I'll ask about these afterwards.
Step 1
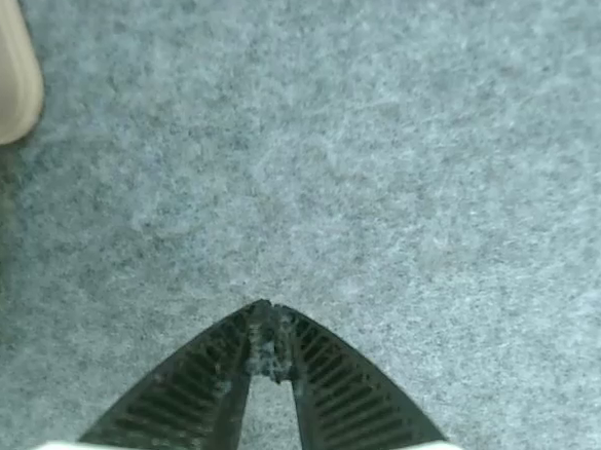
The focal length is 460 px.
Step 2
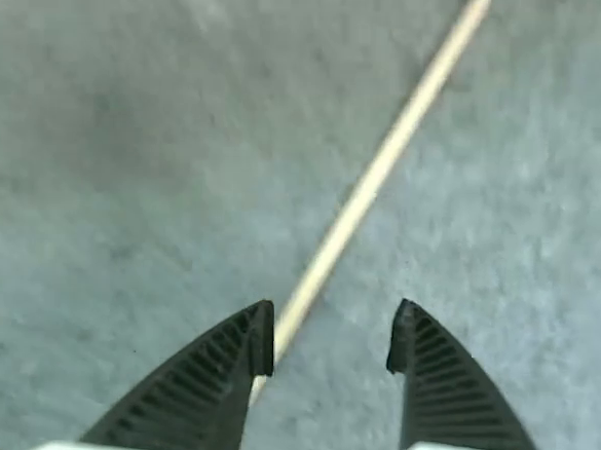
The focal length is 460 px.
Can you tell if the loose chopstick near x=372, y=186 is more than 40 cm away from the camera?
no

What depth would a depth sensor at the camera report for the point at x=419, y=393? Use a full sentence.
From where the picture was taken, the point at x=419, y=393 is about 9.1 cm away.

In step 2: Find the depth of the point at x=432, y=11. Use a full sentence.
The photo places the point at x=432, y=11 at a depth of 16.9 cm.

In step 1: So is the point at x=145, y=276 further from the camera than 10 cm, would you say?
yes

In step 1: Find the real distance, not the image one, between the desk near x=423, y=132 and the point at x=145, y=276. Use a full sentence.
The point at x=145, y=276 lies at a distance from the desk near x=423, y=132 of about 10.4 cm.

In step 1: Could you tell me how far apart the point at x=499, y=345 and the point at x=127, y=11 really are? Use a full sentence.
The vector from the point at x=499, y=345 to the point at x=127, y=11 has a length of 16.1 cm.

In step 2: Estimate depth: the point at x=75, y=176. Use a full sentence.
The distance between the camera and the point at x=75, y=176 comes out to 19.2 cm.

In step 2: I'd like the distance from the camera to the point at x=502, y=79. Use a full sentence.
Along the camera's viewing axis, the point at x=502, y=79 is 15.9 cm out.

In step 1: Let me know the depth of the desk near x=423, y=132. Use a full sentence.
Measured from the camera, the desk near x=423, y=132 is 14.3 cm away.

